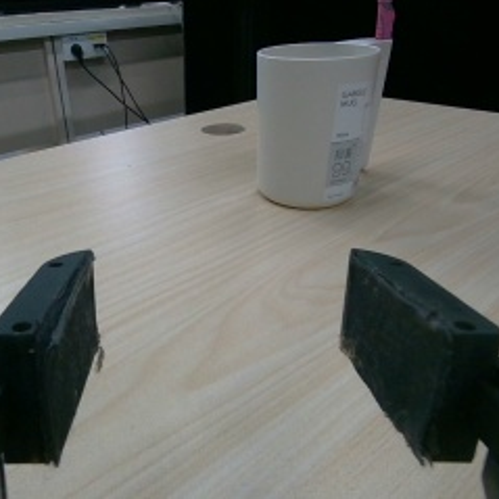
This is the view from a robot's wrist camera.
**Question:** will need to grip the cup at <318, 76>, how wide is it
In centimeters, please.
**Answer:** approx. 6.9 centimeters

